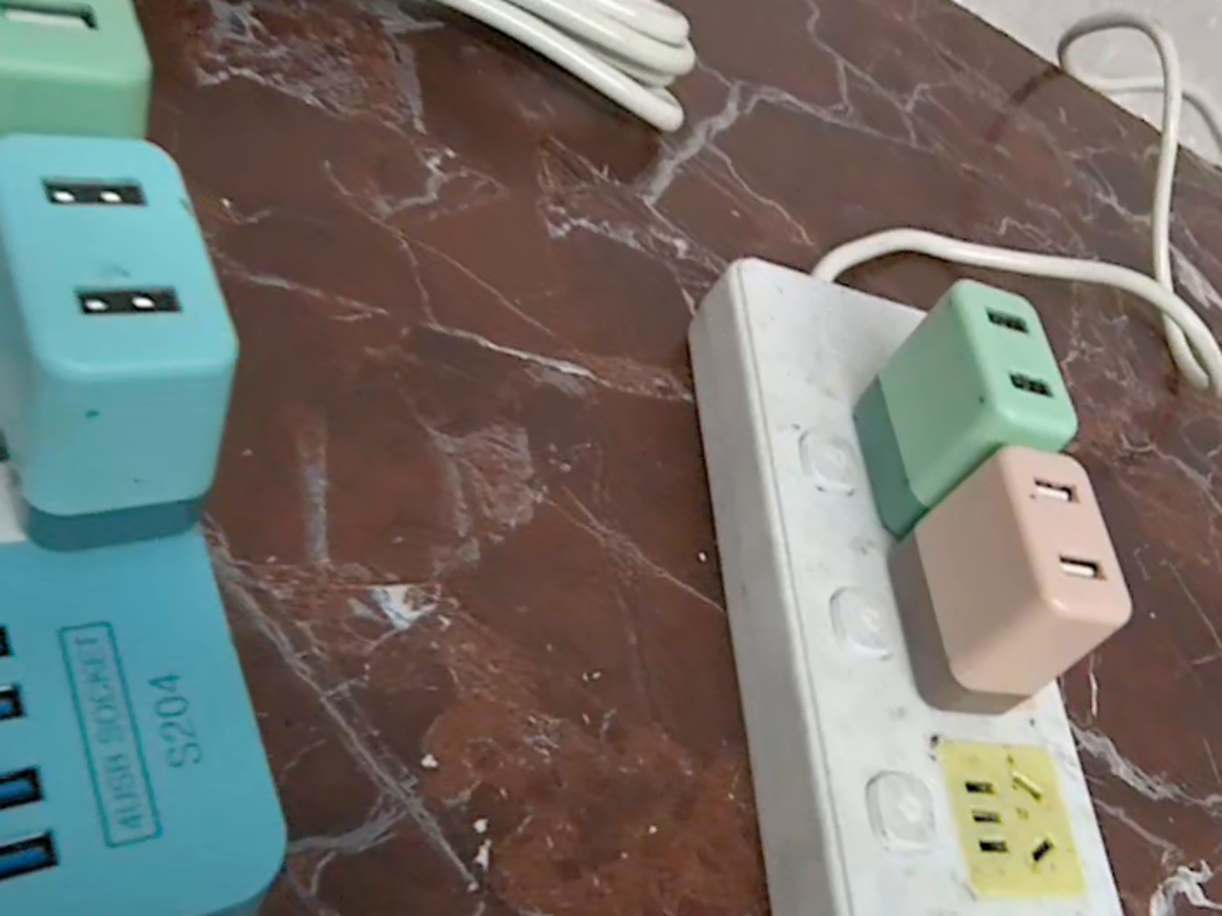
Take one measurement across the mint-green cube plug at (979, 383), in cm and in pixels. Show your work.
Actual size ≈ 5.0 cm
Edge pixels: (861, 450), (1049, 345)
Size in pixels = √((1049 - 861)² + (450 - 345)²) = 215 px
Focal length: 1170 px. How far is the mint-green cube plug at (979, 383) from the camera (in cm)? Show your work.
Distance from the camera = focal length × actual size / size in pixels = 1170 × 5.0 / 215 = 27.2 cm
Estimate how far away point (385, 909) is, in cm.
21.5
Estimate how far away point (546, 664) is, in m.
0.257
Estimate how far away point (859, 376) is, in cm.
31.1
